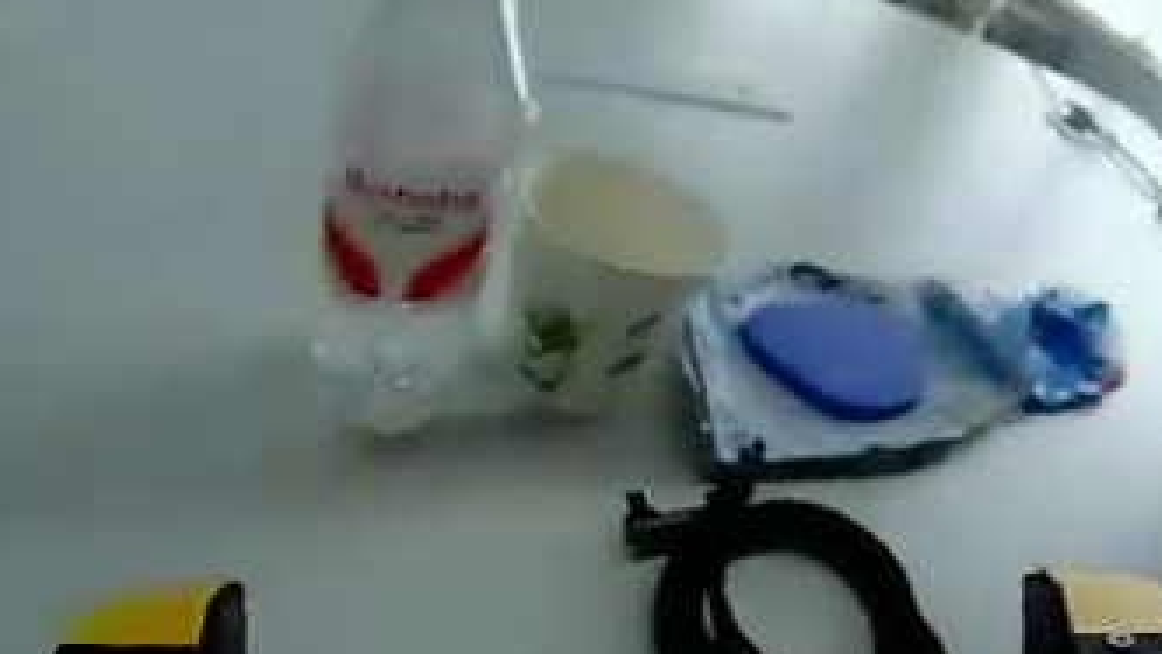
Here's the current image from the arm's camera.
The true width of the paper cup at [617, 232] is 2.5 in.
The distance between the lens and the blue disc is 13.5 in.
The camera sees the paper cup at [617, 232] at a depth of 11.1 in.
